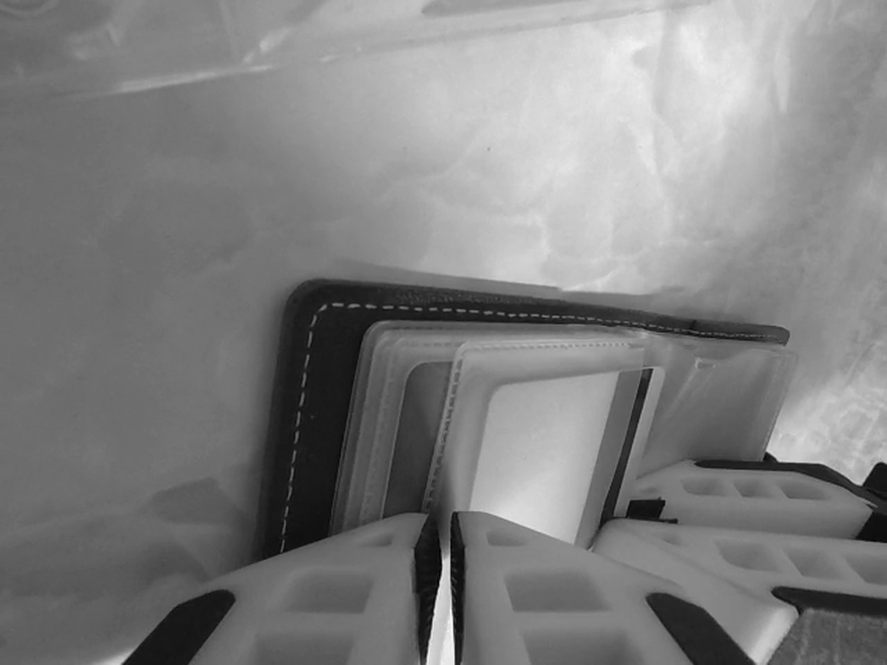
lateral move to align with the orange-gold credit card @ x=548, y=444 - 2.1 cm right.
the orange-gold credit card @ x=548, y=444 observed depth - 10.5 cm.
